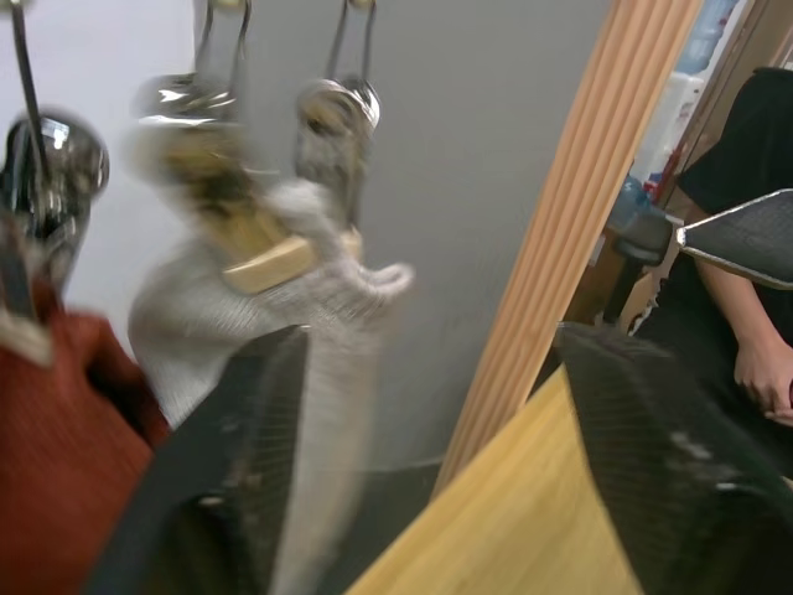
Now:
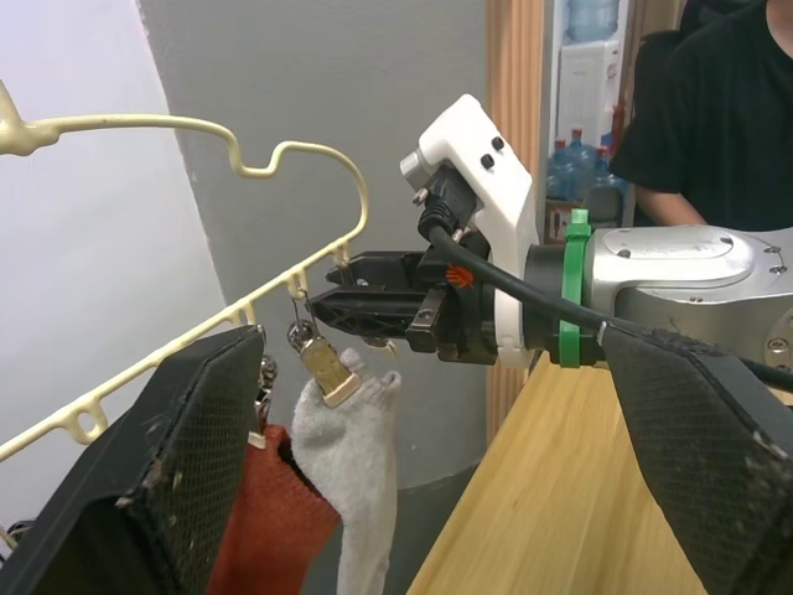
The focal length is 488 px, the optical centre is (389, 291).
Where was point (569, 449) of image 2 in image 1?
[557, 524]
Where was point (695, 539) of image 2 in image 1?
on the gripper
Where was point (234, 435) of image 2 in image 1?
on the gripper
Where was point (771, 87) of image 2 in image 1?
out of view
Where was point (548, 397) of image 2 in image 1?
[542, 439]
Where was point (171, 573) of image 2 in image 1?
on the gripper
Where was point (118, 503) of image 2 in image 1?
on the gripper
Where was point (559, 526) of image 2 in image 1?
out of view
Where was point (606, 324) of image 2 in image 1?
on the gripper
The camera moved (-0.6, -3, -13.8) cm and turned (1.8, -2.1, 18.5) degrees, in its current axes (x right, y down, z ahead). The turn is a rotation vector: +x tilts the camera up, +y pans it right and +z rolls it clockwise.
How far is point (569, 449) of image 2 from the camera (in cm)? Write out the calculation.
Match in image 1: (557, 524)
Lens distortion: small
Corrected for the turn = (557, 524) rotated by (-1.8, 2.1, -18.5) degrees = (650, 476)
Shift in x = 650 - 569 = 81 px
Pixels from centre = 650 - 389 = 261 px
Depth = (focal length * move right - pixels from centre * move ahead) / shift = (488 * (-0.6) - 261 * (-13.8)) / 81 = (-292.8 - (-3601.8)) / 81 = 3309 / 81 = 40.9 cm
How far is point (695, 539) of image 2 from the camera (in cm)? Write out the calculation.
Match in image 1: it moves with the camera, so can't triangulate
Estimated depth ≈ 7.3 cm
